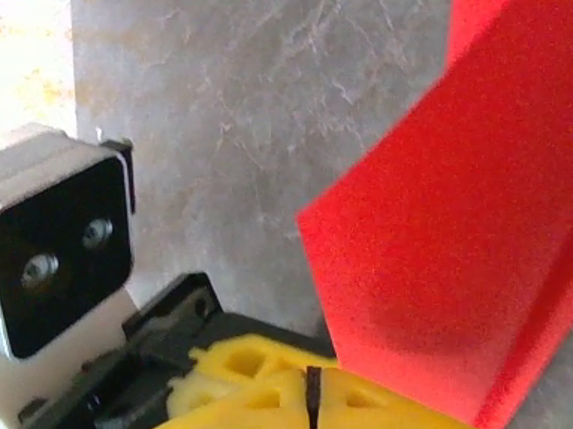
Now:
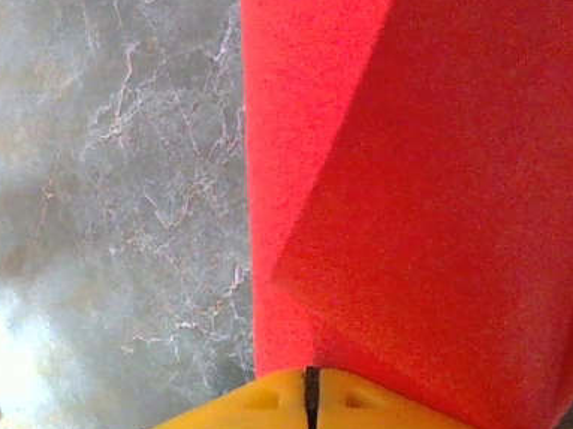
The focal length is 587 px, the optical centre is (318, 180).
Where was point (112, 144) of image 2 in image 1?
[306, 53]
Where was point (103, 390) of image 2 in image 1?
[260, 287]
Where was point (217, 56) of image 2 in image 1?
out of view
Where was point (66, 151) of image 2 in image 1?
[254, 78]
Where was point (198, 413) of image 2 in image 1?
on the gripper
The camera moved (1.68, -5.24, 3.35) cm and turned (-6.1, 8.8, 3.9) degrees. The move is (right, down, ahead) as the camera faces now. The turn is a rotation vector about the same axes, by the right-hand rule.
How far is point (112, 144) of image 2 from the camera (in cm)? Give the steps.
Match in image 1: (306, 53)
Lens distortion: small
With the camera's turn undone = (306, 53) rotated by (6.1, -8.8, -3.9) degrees = (202, -13)
Shift in y = -13 - 144 = -157 px
Pixels from centre = -13 - 180 = -193 px
Depth = (focal length * move down - pixels from centre * move ahead) / shift = (587 * (-5.24) - (-193) * 3.35) / (-157) = (-3075.88 - (-646.55)) / (-157) = -2429.33 / (-157) = 15.5 cm
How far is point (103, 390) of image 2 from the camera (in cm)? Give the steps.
Match in image 1: (260, 287)
Lens distortion: small
With the camera's turn undone = (260, 287) rotated by (6.1, -8.8, -3.9) degrees = (174, 232)
Shift in y = 232 - 390 = -158 px
Pixels from centre = 232 - 180 = 52 px
Depth = (focal length * move down - pixels from centre * move ahead) / shift = (587 * (-5.24) - 52 * 3.35) / (-158) = (-3075.88 - 174.2) / (-158) = -3250.08 / (-158) = 20.6 cm
